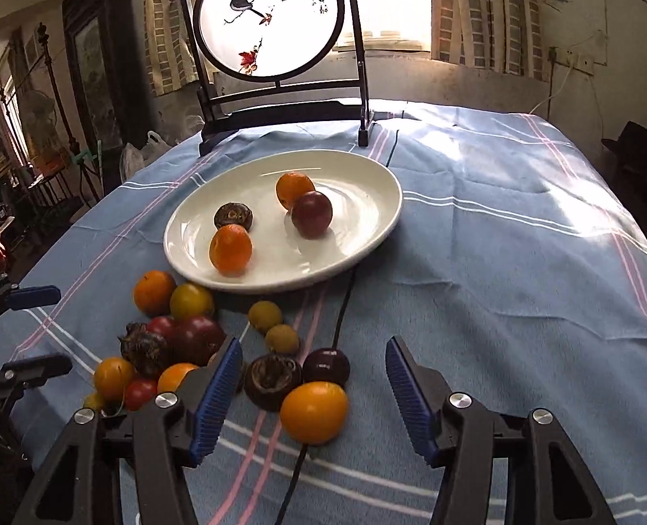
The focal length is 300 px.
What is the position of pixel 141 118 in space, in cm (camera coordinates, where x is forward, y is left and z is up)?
(132.9, 102.9, 83.1)

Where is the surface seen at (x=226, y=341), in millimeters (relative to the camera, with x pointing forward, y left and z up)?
(111, 38, -31)

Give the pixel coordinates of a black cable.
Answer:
[343, 305]

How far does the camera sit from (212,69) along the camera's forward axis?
1.131 metres

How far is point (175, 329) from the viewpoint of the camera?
200mm

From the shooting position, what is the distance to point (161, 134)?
4.760 feet

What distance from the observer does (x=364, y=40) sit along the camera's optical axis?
944mm

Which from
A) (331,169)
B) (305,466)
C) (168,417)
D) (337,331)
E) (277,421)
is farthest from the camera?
(331,169)

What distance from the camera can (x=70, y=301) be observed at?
27.4 cm

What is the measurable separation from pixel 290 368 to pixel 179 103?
5.520 ft

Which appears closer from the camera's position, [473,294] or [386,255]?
[473,294]

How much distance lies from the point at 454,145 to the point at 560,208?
22.6cm

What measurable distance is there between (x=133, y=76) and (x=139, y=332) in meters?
1.739

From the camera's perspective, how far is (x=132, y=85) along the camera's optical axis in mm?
1192

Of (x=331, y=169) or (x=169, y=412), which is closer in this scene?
(x=169, y=412)

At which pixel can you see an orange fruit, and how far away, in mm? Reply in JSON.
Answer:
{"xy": [314, 412], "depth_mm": 143}

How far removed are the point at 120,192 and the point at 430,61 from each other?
113.6 cm

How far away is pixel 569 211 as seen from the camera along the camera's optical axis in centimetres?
28.0

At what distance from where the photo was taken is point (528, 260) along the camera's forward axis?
9.39 inches
